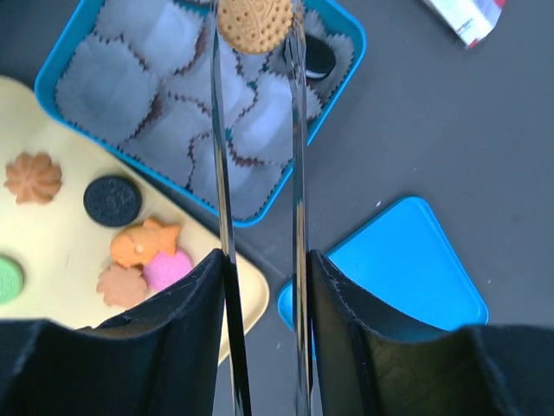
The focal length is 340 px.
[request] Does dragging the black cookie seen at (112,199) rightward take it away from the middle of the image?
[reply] no
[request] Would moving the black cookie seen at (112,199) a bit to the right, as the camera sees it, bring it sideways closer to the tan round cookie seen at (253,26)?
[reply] yes
